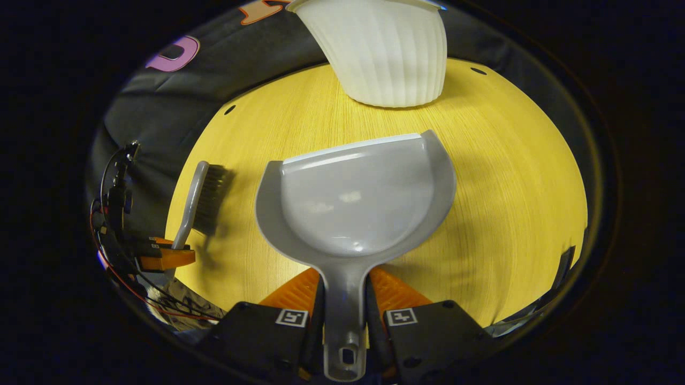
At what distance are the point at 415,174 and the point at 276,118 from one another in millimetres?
302

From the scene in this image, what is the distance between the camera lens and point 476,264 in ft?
0.413

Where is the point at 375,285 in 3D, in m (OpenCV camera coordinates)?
(0.024, 0.073, 0.107)

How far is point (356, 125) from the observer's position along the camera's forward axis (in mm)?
240

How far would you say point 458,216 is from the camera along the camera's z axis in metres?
0.153

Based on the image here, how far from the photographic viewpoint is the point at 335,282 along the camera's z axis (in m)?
0.113

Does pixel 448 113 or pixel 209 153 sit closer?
pixel 448 113

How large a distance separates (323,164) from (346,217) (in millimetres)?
81

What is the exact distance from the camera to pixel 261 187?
0.600 ft

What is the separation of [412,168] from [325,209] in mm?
109

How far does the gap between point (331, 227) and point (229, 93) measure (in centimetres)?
73.9

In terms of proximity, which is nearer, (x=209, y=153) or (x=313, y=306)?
(x=313, y=306)

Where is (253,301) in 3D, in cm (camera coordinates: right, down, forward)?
(-12.5, 16.6, 17.4)

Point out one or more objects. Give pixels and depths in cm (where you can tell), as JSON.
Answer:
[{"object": "dustpan", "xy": [356, 200], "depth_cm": 17.9}, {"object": "white ribbed bin", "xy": [382, 51]}]

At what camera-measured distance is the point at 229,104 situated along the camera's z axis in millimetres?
492

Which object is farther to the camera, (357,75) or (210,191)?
(210,191)

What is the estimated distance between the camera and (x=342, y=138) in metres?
0.235

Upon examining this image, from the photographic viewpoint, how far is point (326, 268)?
4.90 inches
